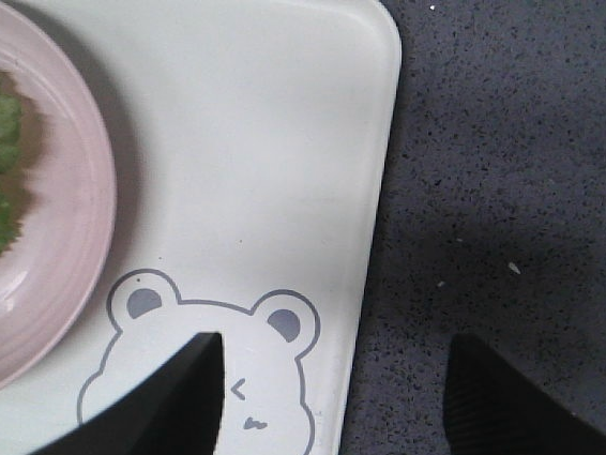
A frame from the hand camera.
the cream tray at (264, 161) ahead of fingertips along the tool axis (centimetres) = 16.5
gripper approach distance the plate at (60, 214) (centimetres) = 14.7
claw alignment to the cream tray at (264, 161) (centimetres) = left: 3.5 / up: 1.1
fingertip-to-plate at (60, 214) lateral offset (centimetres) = left: 13.3
